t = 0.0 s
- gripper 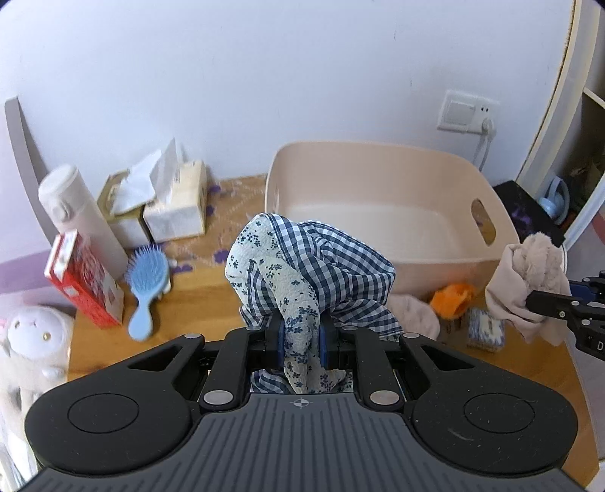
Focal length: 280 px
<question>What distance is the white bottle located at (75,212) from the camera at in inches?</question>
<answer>It's roughly 9.9 inches from the lens.</answer>
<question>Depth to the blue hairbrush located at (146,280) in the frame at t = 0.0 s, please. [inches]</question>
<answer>About 13.0 inches from the camera.</answer>
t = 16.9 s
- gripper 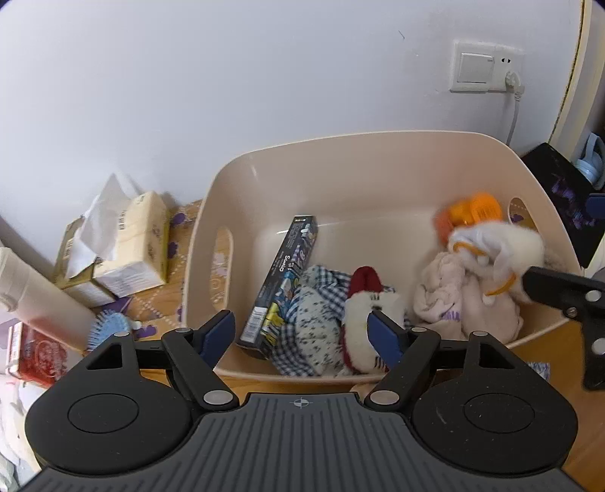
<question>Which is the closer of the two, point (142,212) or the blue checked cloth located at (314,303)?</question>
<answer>Pretty sure it's the blue checked cloth located at (314,303).</answer>
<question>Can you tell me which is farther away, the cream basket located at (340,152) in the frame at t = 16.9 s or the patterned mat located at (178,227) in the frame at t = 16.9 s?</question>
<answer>The patterned mat, I'd say.</answer>
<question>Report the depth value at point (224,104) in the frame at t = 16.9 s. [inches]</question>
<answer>Its depth is about 12.4 inches.</answer>
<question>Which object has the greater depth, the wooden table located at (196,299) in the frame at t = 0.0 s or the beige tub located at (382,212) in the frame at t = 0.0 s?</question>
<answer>The beige tub is the farther one.</answer>
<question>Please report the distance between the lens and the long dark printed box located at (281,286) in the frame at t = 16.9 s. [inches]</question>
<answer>About 10.4 inches.</answer>
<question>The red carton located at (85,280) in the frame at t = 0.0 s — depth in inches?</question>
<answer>About 9.7 inches.</answer>
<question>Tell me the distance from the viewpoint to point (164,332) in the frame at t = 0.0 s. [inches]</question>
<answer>Approximately 12.2 inches.</answer>
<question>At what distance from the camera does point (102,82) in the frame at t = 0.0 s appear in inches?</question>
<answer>The depth is 11.0 inches.</answer>
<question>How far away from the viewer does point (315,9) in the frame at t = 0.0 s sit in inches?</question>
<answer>The camera is 12.3 inches from point (315,9) in the frame at t = 0.0 s.</answer>
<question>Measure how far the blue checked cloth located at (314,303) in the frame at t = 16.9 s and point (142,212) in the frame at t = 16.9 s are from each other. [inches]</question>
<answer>About 9.8 inches, straight-line.</answer>
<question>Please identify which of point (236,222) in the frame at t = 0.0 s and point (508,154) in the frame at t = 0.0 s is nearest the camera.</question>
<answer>It looks like point (236,222) in the frame at t = 0.0 s is nearer.</answer>
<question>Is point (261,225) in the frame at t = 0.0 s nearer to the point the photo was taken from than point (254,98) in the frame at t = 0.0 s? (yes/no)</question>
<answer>Yes</answer>
